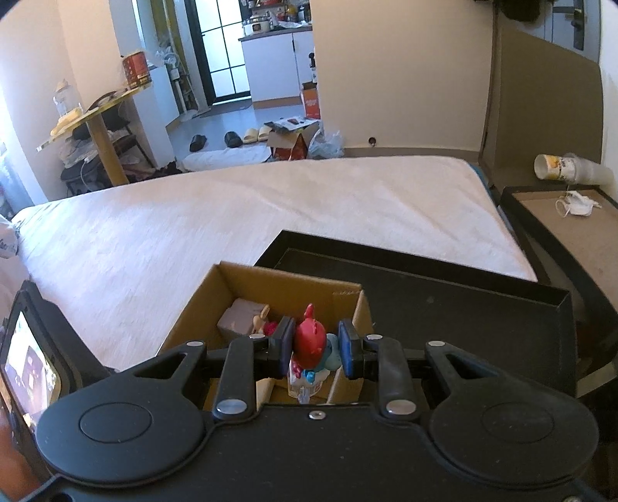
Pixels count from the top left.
Q1. What's the length of the vector from the box at pixel (286, 290) to the black tray at pixel (463, 309)?
A1. 20.9 cm

Q2. What is the direct line distance between point (535, 161) and point (487, 118)?
A2. 95.9 cm

Q3. Find the depth of point (487, 118).
A3. 123.3 cm

